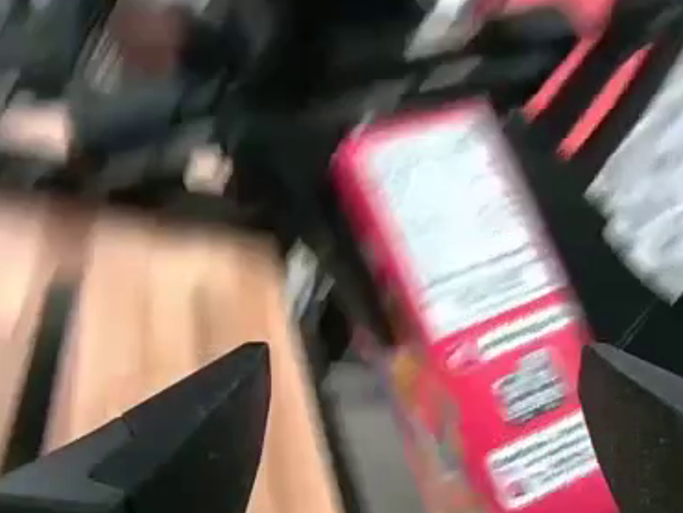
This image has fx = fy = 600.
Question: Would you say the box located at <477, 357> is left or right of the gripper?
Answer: right

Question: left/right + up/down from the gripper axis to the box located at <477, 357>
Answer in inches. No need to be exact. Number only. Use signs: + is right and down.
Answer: [1, 1]

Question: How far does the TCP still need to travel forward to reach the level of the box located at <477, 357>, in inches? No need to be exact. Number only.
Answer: 2

